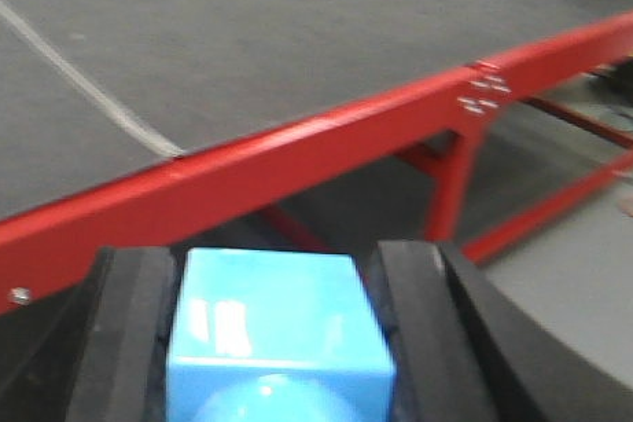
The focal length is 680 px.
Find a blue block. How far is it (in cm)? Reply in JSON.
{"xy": [279, 333], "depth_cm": 9.3}
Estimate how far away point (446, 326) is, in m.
0.10
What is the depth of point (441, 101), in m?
1.12
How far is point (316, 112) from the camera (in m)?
0.98
